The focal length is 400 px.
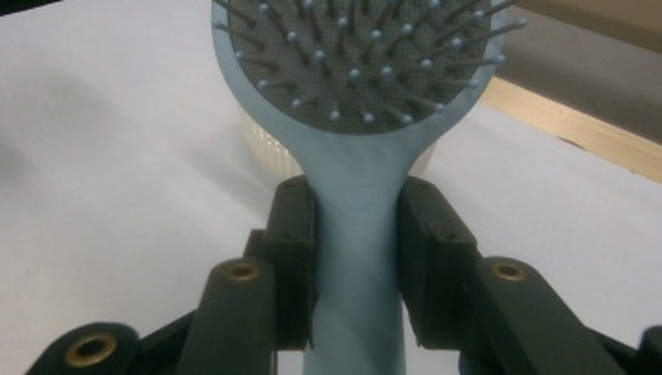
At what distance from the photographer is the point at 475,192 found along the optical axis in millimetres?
300

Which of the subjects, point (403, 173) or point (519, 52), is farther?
point (519, 52)

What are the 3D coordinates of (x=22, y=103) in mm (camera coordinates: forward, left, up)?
(329, 263, 72)

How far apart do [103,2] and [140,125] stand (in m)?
0.258

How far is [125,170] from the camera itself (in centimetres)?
28.6

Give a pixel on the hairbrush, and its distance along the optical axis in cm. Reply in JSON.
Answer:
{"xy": [355, 61], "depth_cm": 8.7}

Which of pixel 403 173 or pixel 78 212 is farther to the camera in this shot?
pixel 78 212

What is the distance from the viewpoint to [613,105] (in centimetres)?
166.9

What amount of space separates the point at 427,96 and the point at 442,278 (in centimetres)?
4.0

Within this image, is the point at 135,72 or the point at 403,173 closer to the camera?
the point at 403,173

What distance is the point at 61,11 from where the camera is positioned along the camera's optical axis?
0.446 m

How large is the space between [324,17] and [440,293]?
0.202 ft

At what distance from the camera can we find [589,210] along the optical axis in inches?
11.68

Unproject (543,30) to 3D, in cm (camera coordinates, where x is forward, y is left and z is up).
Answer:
(211.1, -111.5, 82.8)

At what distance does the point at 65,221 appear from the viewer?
9.87 inches

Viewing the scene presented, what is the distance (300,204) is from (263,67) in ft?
0.104

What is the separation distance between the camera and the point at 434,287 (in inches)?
3.00

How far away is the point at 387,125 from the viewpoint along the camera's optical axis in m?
0.089
